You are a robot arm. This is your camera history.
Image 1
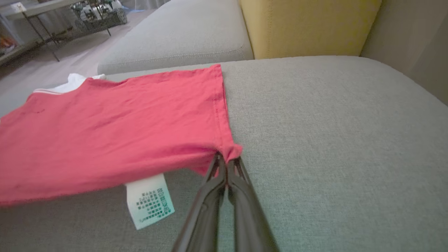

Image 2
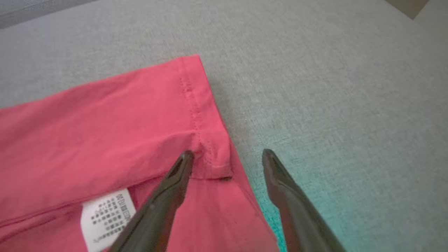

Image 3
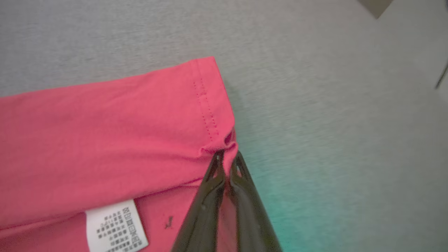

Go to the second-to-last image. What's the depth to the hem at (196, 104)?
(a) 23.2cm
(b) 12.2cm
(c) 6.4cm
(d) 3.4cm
b

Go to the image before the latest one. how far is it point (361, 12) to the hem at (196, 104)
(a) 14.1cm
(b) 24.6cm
b

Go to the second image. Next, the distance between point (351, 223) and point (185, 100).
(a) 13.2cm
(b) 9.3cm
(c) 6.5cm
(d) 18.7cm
a

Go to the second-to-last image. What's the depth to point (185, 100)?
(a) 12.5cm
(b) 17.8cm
a

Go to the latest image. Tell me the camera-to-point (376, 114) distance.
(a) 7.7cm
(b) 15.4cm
b

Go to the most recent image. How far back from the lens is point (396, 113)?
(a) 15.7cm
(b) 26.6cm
a

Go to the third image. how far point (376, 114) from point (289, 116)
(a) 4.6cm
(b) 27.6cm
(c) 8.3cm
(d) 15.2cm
c

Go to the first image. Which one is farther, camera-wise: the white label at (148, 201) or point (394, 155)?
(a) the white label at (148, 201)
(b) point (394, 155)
b

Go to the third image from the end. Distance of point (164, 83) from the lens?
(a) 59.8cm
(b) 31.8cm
b

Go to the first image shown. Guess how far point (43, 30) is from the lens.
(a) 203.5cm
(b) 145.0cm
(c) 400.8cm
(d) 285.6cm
a

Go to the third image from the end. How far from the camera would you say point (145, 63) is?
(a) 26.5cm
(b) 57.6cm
b

